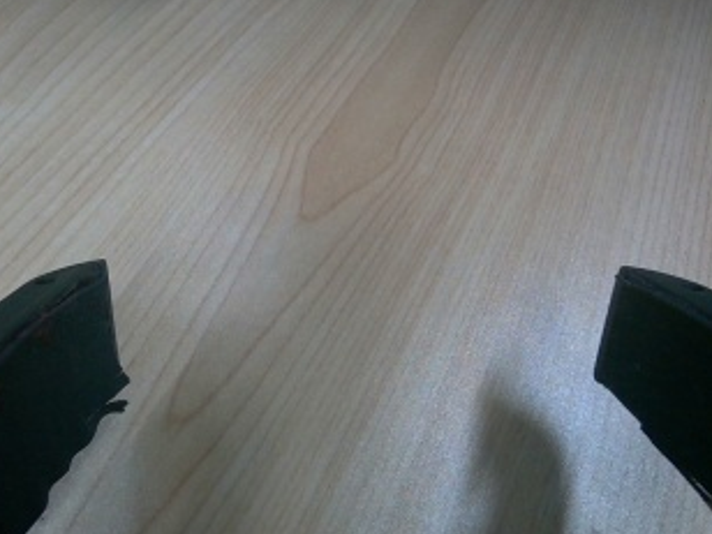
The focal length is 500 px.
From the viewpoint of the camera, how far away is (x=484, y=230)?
0.445 ft

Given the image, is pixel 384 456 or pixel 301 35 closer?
pixel 384 456

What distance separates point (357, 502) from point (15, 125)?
14.0 centimetres

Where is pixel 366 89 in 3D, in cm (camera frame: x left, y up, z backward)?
(-0.3, 5.6, -16.0)

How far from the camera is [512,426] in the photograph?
110 mm

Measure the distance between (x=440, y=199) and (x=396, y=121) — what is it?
0.102 feet

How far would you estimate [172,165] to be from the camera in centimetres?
13.7

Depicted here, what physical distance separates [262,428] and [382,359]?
0.100 feet

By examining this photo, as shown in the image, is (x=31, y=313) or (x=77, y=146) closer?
(x=31, y=313)

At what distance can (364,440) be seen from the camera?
0.346ft

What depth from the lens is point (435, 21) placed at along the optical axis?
18.0cm

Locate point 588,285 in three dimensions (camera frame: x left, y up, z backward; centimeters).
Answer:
(-5.7, -0.5, -13.0)

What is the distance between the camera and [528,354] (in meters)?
0.119

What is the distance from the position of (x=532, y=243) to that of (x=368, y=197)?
44 mm

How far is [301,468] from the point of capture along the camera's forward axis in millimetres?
101

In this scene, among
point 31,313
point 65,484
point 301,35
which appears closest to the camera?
point 31,313

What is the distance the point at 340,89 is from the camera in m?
0.159

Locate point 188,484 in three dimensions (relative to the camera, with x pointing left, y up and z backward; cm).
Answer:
(3.3, -4.3, -9.7)

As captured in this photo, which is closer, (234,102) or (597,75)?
(234,102)

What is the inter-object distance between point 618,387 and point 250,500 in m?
0.070

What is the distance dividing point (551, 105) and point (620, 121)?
21mm

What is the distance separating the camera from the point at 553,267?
0.132 metres

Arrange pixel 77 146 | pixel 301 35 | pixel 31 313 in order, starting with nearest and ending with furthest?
pixel 31 313
pixel 77 146
pixel 301 35
